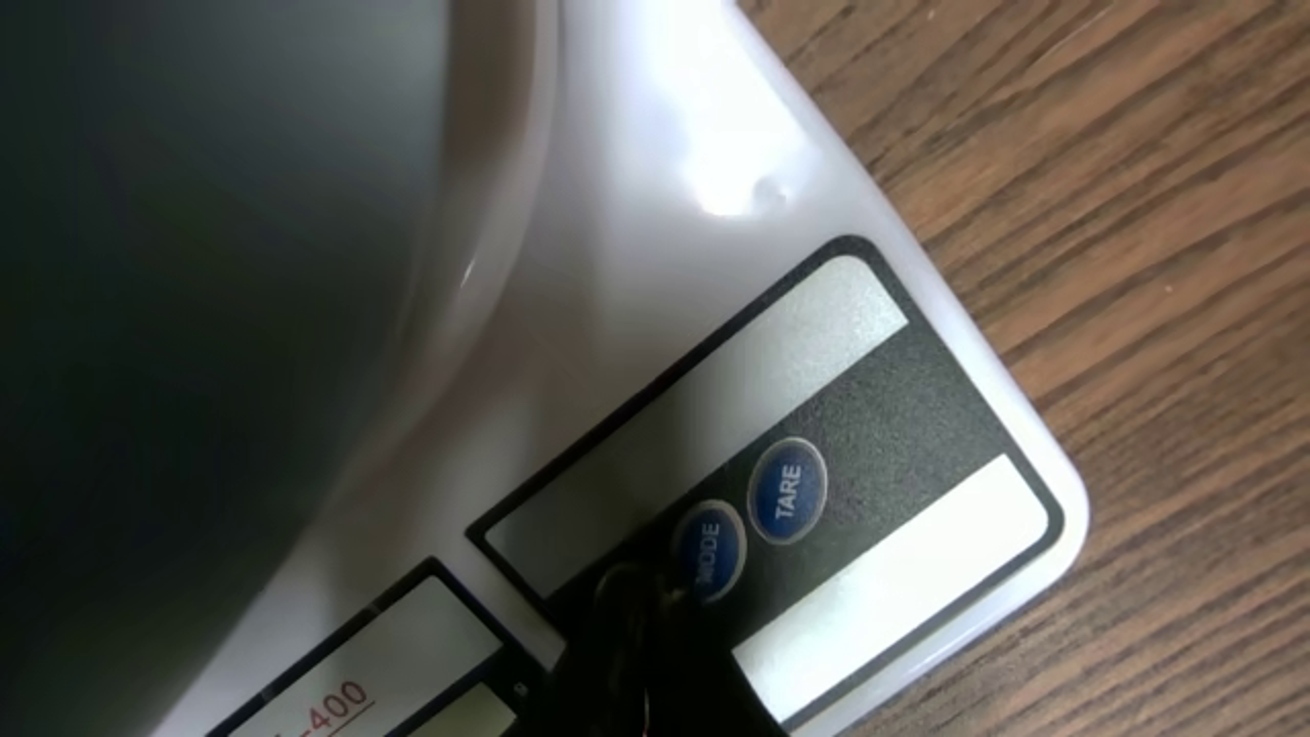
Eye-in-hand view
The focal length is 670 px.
Q1. If the robot picked up the white scale at column 692, row 314 and carried it over to the TARE button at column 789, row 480, would it move up or down in the image?
A1. down

Q2. Is a finger opening of 2.5 centimeters wide enough for the TARE button? Answer yes or no.
A2. yes

